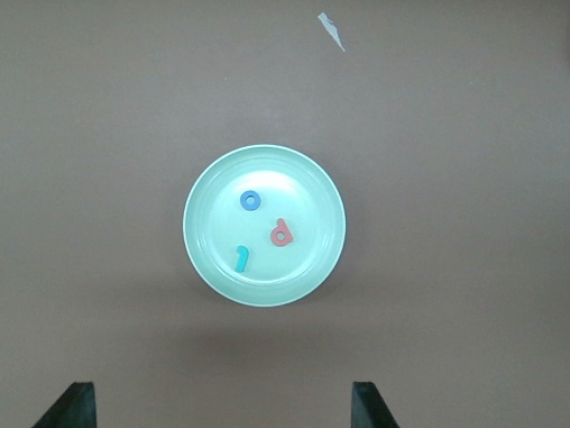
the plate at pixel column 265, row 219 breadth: 196 mm.
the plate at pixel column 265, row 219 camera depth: 548 mm.
